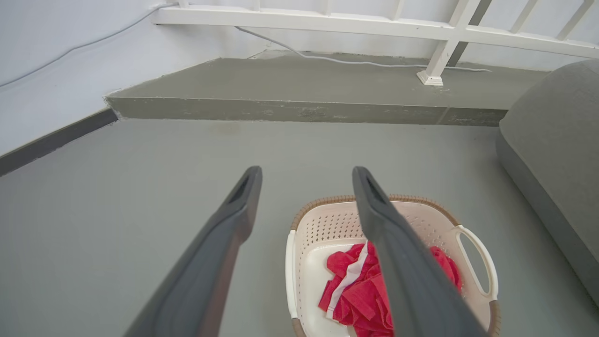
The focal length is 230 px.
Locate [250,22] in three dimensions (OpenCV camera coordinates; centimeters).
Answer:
(-12.8, -37.5, 61.6)

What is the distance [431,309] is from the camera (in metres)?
0.055

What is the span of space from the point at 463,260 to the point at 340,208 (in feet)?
0.722

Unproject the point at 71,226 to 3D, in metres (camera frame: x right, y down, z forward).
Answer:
(-0.481, 0.140, 0.467)

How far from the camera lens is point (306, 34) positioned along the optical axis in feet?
2.791

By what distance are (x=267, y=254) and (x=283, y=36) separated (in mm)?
752

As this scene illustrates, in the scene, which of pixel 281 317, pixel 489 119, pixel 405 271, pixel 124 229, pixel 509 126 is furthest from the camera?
pixel 489 119

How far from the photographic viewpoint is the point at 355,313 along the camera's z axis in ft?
1.209

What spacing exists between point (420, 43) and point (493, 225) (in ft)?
2.326

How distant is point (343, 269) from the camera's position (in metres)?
0.423

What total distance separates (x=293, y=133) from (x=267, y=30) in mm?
403

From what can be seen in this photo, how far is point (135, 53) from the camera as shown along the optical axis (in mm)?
618

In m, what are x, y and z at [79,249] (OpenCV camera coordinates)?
(-0.436, 0.178, 0.439)

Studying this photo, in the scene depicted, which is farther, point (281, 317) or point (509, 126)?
point (509, 126)

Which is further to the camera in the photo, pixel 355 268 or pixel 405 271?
pixel 355 268

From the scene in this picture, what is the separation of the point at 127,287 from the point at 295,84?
0.642 m

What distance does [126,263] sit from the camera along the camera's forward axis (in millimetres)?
430

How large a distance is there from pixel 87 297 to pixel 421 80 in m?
1.036

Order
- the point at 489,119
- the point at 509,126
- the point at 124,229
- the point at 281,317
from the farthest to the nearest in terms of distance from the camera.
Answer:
the point at 489,119 > the point at 509,126 > the point at 124,229 > the point at 281,317

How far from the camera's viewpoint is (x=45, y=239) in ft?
1.458

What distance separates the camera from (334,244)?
1.527 ft

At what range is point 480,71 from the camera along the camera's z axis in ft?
2.859
